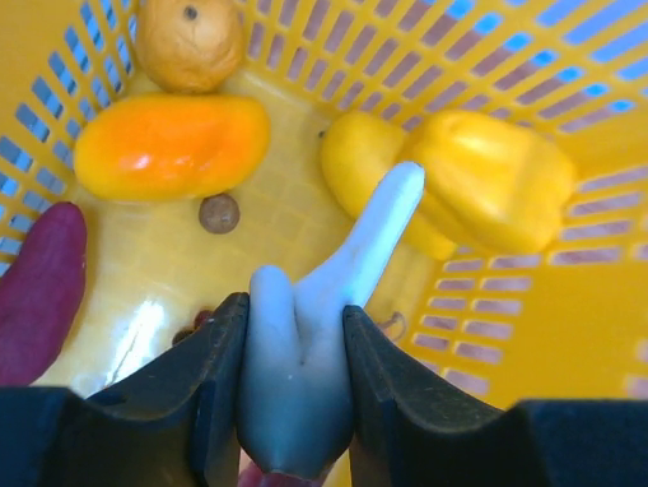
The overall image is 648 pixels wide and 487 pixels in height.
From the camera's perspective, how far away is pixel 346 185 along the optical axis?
32.6 cm

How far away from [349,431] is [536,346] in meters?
0.176

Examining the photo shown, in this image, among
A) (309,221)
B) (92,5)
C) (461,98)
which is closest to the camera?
(92,5)

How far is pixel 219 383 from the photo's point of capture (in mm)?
95

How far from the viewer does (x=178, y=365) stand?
0.298 feet

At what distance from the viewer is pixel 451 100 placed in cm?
29.8

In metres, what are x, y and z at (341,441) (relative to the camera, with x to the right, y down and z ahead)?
(0.004, 0.043, 0.107)

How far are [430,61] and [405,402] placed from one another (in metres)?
0.238

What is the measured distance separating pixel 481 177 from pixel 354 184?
85 millimetres

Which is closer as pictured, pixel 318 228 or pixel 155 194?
pixel 155 194

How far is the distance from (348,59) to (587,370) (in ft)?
0.694

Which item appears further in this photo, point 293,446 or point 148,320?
point 148,320

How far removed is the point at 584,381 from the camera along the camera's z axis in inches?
8.61

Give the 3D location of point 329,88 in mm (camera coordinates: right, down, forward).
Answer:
(3, -105, 338)

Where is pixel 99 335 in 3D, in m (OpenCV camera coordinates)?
(-0.146, 0.060, 0.316)

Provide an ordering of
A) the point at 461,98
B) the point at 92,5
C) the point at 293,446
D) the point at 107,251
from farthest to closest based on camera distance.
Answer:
the point at 107,251, the point at 461,98, the point at 92,5, the point at 293,446

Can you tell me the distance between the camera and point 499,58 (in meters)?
0.253

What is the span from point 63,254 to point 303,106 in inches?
7.52

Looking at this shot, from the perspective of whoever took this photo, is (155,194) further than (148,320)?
No

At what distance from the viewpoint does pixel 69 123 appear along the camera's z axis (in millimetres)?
272

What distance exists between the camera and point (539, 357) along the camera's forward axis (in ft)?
0.815

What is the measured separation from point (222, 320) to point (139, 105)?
0.209 metres

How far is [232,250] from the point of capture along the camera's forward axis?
34.3 cm
